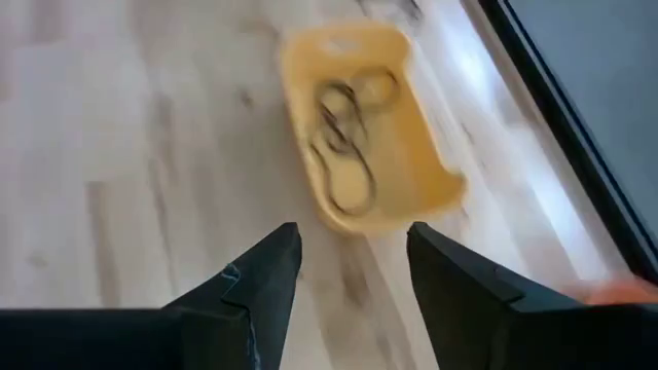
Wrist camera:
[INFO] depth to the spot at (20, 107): 25 centimetres.
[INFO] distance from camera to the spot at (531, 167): 31 centimetres.
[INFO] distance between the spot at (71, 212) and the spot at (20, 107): 9 centimetres.
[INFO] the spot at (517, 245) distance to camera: 28 centimetres.
